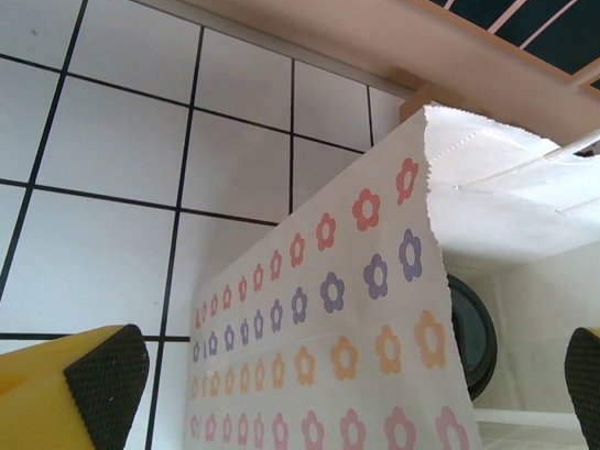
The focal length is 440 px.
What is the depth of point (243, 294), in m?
0.241
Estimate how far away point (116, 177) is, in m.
0.335
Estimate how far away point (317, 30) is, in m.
0.497
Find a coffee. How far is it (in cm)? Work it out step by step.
Location: (471, 338)
Edge pixels: (462, 282), (487, 383)
Span in pixels = √((487 - 462)² + (383 - 282)²) = 104 px
Real span ≈ 6.4 cm
Depth = focal length × real span / span in pixels = 440 × 6.4 / 104 = 27.1 cm
